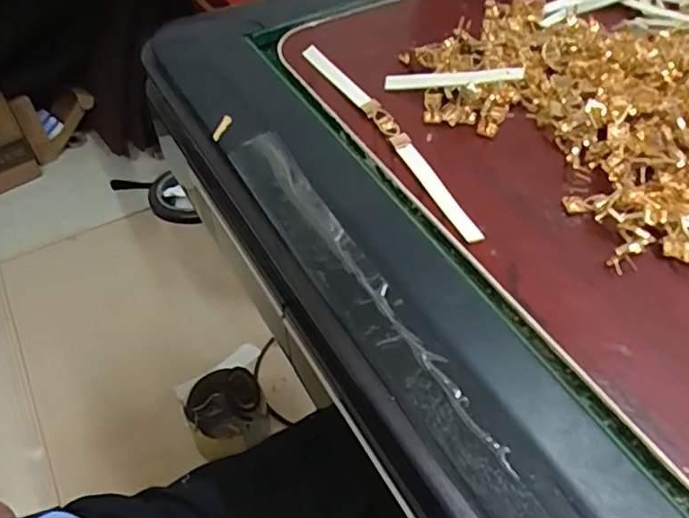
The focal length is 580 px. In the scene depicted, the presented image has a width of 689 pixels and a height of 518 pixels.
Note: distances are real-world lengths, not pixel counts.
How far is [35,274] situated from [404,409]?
1.267 metres

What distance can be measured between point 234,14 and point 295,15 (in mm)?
51

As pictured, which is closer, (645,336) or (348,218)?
(645,336)

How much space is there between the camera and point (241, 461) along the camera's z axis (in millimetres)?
456

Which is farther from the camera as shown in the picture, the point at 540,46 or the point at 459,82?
the point at 540,46

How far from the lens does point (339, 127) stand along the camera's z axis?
39.5 centimetres

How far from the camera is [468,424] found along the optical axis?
25.9 cm

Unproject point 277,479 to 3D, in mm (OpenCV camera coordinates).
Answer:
(-51, 166, 439)

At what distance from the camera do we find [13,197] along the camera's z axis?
4.618ft

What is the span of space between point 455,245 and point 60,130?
4.613 feet

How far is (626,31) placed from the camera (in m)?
0.429

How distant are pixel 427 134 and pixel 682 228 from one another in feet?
0.533

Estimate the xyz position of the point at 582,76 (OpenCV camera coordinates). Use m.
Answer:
(0.161, -0.123, 0.395)

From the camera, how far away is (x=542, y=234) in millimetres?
326

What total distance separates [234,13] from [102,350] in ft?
3.321

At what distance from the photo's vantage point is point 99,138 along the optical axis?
4.831 ft

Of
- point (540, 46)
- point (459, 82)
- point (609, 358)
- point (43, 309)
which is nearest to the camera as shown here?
point (609, 358)

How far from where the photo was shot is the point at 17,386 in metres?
1.264

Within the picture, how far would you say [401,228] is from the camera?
1.078ft

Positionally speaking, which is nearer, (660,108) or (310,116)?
(660,108)

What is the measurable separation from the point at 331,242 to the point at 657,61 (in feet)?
0.780

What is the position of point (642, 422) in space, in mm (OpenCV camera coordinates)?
(130, 71, 254)

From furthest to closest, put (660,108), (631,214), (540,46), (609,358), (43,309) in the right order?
1. (43,309)
2. (540,46)
3. (660,108)
4. (631,214)
5. (609,358)
